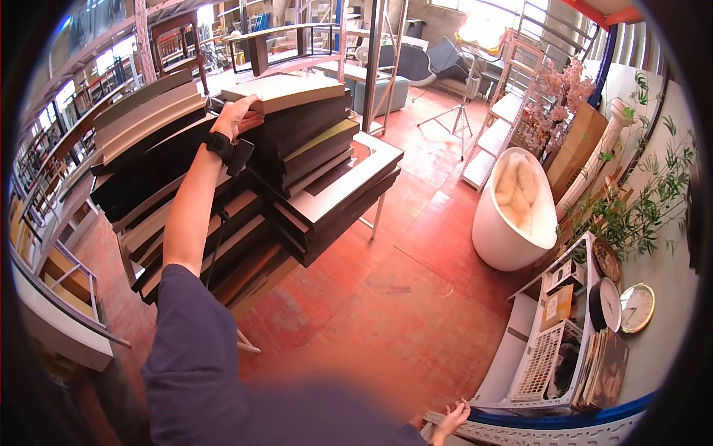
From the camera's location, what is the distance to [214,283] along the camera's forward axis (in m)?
0.664

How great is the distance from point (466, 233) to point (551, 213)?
2.899ft

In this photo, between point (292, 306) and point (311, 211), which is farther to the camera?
point (292, 306)

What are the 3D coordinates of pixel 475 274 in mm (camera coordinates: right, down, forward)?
(1022, 495, 1734)

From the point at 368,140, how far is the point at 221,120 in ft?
2.343

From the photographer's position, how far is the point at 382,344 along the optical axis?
4.441 ft

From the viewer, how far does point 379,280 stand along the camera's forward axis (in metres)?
1.720

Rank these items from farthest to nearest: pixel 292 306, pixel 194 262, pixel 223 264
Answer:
pixel 292 306
pixel 223 264
pixel 194 262

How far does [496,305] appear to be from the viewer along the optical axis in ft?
4.996

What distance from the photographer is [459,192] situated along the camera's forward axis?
2.306 m

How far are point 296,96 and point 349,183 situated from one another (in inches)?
14.39

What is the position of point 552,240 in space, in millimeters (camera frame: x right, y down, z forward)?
(1484, 184, 1252)

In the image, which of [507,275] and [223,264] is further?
[507,275]

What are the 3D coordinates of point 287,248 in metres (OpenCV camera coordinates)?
(-0.267, 0.128, 0.866)

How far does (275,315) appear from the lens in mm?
1452

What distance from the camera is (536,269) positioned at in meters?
1.718

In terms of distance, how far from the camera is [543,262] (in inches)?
66.87

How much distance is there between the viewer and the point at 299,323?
4.690 feet

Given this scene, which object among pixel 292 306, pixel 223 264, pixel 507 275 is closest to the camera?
pixel 223 264

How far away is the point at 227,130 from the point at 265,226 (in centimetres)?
46.2

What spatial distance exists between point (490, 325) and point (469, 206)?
1233mm

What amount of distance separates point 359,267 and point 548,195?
200.8 cm
